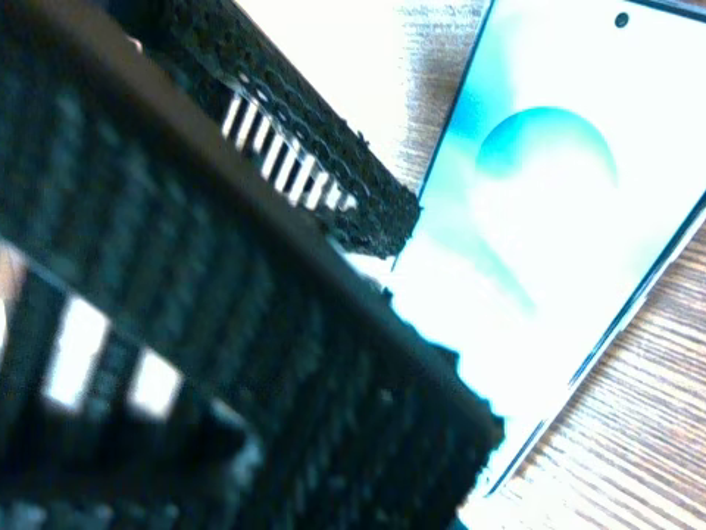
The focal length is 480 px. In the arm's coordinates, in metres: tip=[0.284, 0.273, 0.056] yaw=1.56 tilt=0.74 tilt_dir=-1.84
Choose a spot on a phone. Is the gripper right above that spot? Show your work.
Phone: pixel (624, 94)
Going straight down, the gripper lands at: (513, 346)
Error right in the picture ≈ 0.022 m
Error up in the picture ≈ 0.067 m
Picture right, in the arm's axes = (cos(yaw), sin(yaw)) = (cos(1.56), sin(1.56)) = (0.011, 1.000)
Picture up, in the arm's axes = (-sin(yaw), cos(yaw)) = (-1.000, 0.011)
Move = error right · picture right + error up · picture up = 0.022 · (0.011, 1.000) + 0.067 · (-1.000, 0.011) = (-0.067, 0.023) m
Target = tip + move = (0.284, 0.273) + (-0.067, 0.023) = (0.217, 0.296) m
Length of the move = √((-0.067)² + 0.023²) = 0.071 m
Lined up (within 0.02 m)? 0.071 ≥ 0.02, so no
